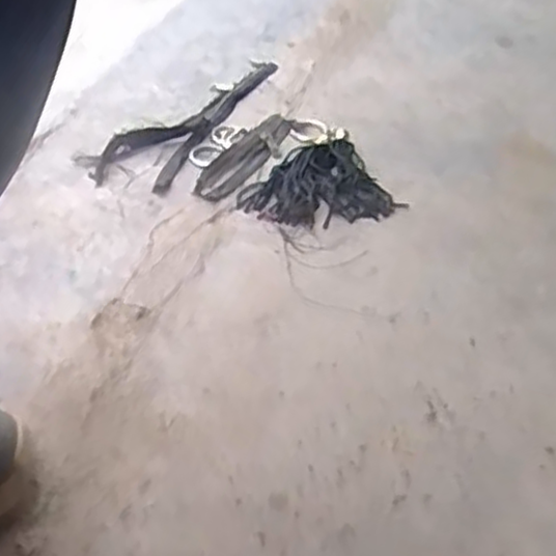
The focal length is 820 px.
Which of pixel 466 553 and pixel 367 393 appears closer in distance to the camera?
pixel 466 553

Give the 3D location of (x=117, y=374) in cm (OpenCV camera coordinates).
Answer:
(-12.1, 7.3, 61.5)

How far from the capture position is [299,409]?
24.06 inches

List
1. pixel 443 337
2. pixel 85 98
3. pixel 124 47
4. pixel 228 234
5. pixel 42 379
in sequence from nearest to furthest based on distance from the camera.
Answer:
pixel 42 379 → pixel 443 337 → pixel 228 234 → pixel 85 98 → pixel 124 47

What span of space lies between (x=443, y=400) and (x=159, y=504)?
0.736ft

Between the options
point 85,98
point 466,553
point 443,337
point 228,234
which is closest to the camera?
point 466,553

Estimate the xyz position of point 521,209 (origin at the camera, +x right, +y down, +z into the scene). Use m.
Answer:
(0.275, -0.078, 0.938)

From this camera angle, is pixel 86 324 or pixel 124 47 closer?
pixel 86 324

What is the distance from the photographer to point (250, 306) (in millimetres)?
685

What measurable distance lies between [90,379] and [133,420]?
53 mm

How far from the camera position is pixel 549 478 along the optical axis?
1.822 ft

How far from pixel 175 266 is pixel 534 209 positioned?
44.5 centimetres

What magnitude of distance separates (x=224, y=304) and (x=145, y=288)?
0.226 feet

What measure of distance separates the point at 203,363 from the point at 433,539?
220 millimetres

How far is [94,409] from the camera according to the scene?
589mm

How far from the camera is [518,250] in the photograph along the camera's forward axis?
83.4cm

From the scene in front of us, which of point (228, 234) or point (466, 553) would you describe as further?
point (228, 234)

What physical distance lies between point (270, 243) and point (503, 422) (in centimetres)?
27.5

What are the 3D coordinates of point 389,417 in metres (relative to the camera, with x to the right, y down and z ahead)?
(0.082, 0.103, 0.609)

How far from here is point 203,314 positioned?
0.67m

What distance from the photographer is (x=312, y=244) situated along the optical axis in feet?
2.48

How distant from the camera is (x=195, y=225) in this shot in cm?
77.5

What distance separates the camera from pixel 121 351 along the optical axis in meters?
0.64
